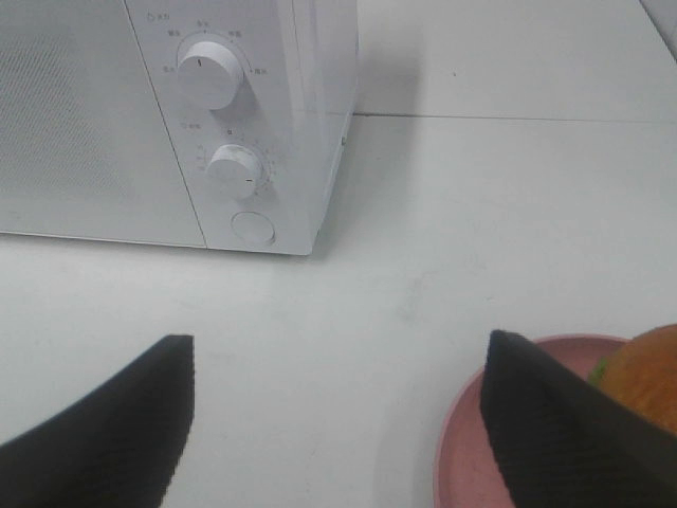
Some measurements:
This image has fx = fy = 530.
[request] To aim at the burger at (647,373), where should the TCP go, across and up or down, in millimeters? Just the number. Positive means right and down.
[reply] [160, 91]
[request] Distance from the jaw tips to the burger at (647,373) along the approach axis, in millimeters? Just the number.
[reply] 124
